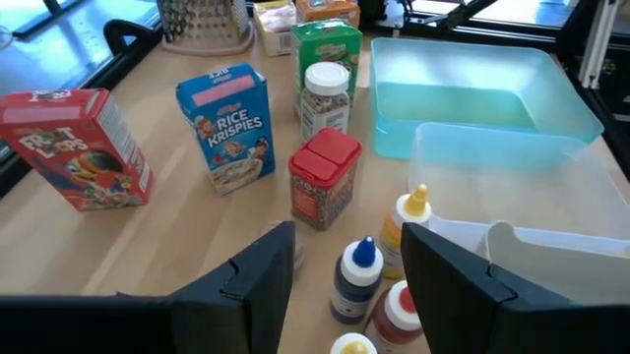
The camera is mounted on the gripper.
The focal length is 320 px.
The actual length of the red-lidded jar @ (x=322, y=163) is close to 10.0 centimetres.
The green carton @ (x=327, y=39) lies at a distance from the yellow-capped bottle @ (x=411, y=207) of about 22.2 centimetres.
